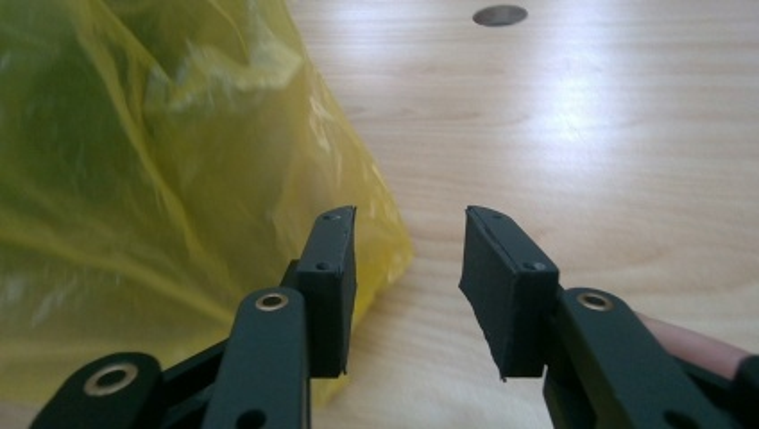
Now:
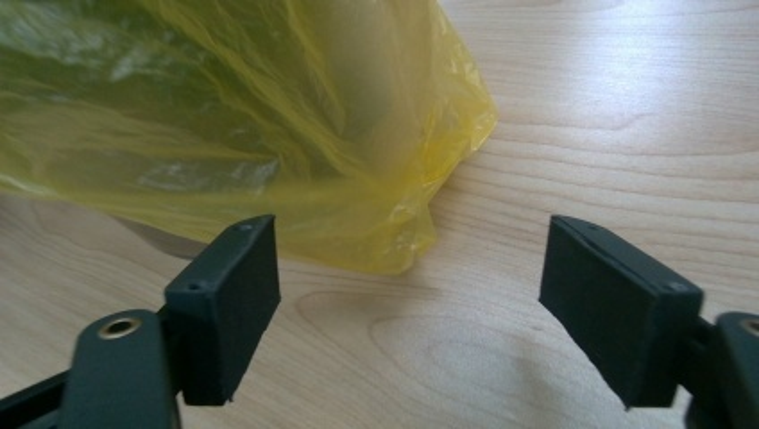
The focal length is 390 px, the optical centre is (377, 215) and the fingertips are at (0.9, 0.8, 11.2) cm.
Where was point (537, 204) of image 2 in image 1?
[461, 326]
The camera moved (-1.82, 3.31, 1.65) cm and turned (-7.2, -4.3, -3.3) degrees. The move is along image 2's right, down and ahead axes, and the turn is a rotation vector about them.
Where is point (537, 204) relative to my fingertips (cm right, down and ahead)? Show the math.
Same point in image 1: (461, 326)
Lens distortion: small
With the camera's turn undone = (461, 326) rotated by (7.2, 4.3, 3.3) degrees = (484, 282)
Shift in y = 282 - 204 = 78 px
Pixels from centre = 282 - 215 = 67 px
Depth = (focal length * move down - pixels from centre * move ahead) / shift = (390 * 3.31 - 67 * 1.65) / 78 = (1290.9 - 110.55) / 78 = 1180.35 / 78 = 15.1 cm
Right of the camera = (x - centre x) * depth / focal length = (537 - 377) * 15.1 / 390 = 6.2 cm
Down from the camera = (y - centre y) * depth / focal length = (204 - 215) * 15.1 / 390 = -0.4 cm
Offset = (right, down, depth) - fingertips = (6.2, -0.4, 15.1) - (0.9, 0.8, 11.2) = (5.3, -1.2, 3.9) cm
Between the fingers? no
